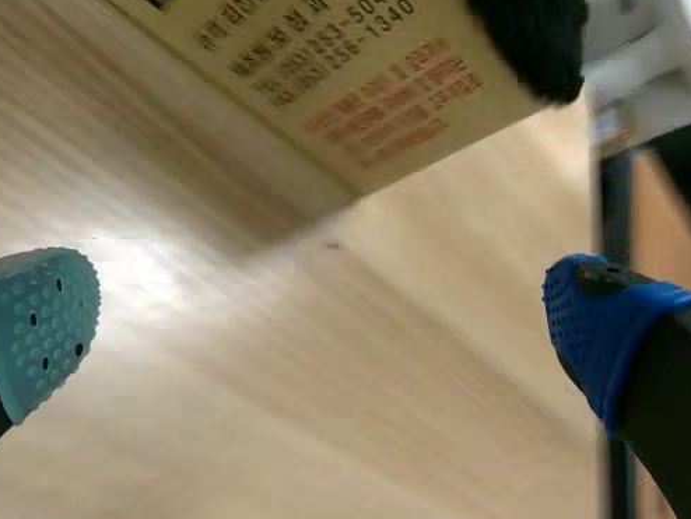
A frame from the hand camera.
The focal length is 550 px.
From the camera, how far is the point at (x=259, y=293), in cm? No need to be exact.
Around 22 cm
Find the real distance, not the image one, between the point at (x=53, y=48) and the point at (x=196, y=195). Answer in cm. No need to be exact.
Around 7 cm
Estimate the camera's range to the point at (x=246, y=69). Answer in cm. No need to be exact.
Around 20 cm
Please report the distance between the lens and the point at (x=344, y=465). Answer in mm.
Around 224 mm
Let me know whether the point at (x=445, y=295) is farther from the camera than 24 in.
No
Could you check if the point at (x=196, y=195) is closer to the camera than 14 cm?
No
